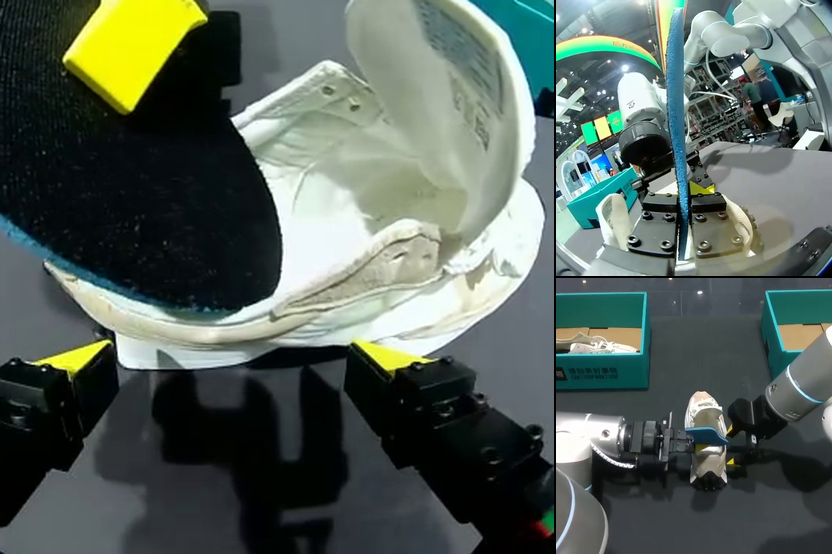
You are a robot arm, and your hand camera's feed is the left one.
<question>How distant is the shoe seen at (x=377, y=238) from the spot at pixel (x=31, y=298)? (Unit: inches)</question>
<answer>around 8.5 in</answer>
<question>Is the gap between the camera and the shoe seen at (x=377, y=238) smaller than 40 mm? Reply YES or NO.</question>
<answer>NO</answer>
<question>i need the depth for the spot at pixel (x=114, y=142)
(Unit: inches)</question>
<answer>around 2.3 in</answer>
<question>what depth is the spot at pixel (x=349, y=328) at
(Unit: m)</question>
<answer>around 0.123 m</answer>
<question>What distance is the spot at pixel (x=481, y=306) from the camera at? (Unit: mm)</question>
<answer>around 149 mm</answer>
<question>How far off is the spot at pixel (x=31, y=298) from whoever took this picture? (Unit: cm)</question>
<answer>around 17.5 cm</answer>
